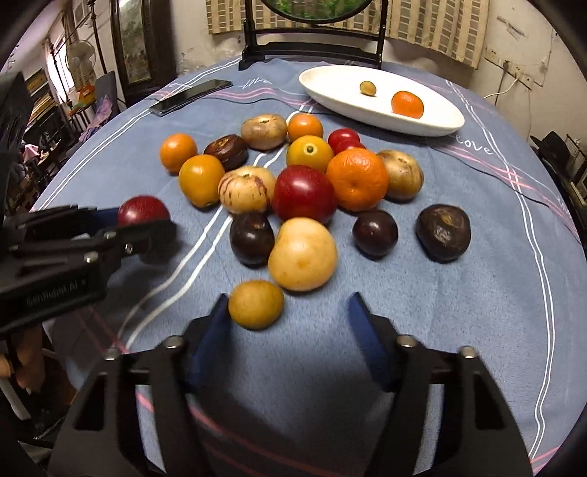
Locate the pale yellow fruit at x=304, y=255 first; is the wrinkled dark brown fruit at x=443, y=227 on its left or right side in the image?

Right

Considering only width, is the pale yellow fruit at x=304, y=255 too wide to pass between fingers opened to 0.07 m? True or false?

False

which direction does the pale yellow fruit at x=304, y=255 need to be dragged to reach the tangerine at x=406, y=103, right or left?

Right

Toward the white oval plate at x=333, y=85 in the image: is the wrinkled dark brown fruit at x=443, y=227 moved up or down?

Up

